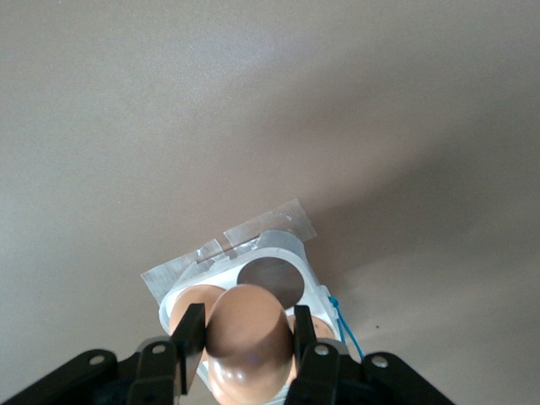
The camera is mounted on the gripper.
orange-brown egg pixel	x=246, y=338
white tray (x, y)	x=287, y=246
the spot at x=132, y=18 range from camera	18.6 cm
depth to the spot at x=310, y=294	19.5 cm
